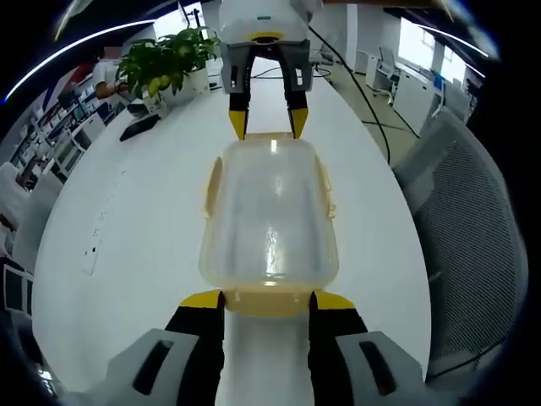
Please tell me the depth of the spot at (254, 124) as seen from the camera. About 0.369 m
I need the actual distance from the spot at (201, 140) to the spot at (368, 156), not the on-screen one. About 0.347 m
Do you think the spot at (306, 86) or the spot at (354, 246) is closer to the camera? The spot at (306, 86)
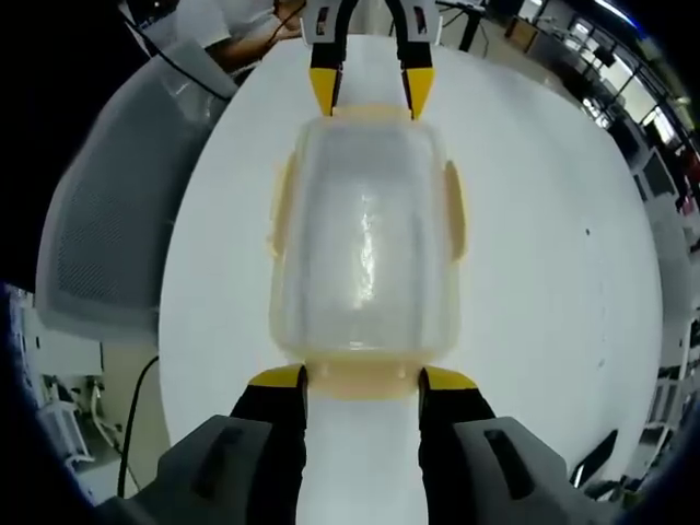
Please tell me the depth of the spot at (173, 185) as seen from the camera. About 0.237 m
I need the actual distance from the spot at (401, 412) to the spot at (419, 71), not the on-screen one. About 0.279 m
Do you think the spot at (401, 412) or the spot at (458, 133) is closer to the camera? The spot at (401, 412)
